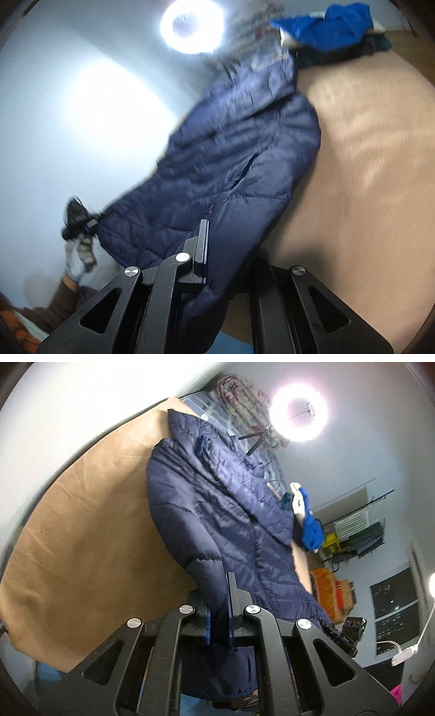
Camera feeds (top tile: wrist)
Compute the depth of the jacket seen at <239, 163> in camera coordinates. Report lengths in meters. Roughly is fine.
0.30
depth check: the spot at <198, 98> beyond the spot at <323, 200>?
Yes.
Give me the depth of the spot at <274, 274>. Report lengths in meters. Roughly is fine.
0.07
